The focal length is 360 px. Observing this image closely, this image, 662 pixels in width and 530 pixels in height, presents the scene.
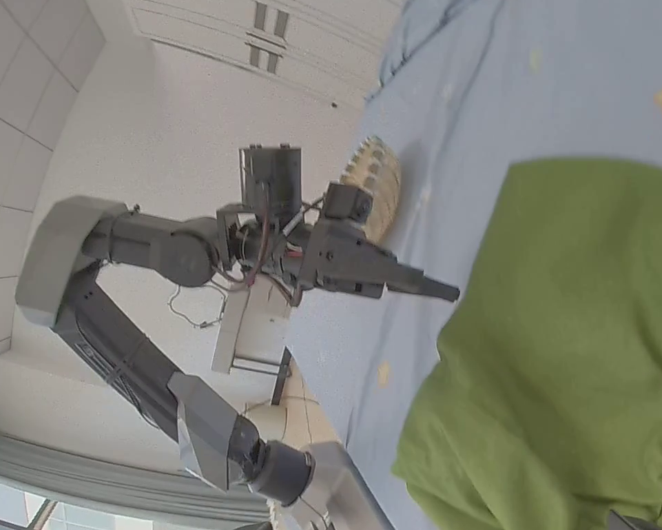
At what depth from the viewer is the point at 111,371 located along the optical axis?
42.9 cm

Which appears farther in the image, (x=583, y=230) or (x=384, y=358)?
(x=384, y=358)

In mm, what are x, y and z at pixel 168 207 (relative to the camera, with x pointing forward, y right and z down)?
(3209, -1436, -538)

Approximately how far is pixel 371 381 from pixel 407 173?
0.354 meters

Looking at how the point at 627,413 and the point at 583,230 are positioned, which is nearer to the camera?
the point at 627,413

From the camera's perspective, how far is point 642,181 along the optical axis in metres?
0.153

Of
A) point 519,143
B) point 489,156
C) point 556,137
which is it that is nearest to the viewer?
point 556,137

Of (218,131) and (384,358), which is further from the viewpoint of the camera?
(218,131)

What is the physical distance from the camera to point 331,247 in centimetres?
27.4

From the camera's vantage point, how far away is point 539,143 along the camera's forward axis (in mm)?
297

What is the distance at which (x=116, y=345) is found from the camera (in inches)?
17.02

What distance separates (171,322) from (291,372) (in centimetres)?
129.1

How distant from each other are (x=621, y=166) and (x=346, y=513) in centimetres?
44.8

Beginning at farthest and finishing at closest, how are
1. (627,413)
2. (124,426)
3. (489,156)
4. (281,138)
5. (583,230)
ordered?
(124,426) → (281,138) → (489,156) → (583,230) → (627,413)

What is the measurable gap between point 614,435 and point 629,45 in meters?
0.317

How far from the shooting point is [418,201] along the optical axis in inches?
20.19

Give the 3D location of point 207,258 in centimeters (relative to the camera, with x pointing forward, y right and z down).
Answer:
(34.8, -11.7, -0.8)

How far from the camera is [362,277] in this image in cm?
26.5

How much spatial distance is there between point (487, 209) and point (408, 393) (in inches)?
8.37

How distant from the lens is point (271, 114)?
2.734 metres

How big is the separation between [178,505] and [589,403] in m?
4.217

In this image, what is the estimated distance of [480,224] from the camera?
346 mm

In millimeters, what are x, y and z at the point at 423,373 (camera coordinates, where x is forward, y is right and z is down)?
(346, 93, 110)
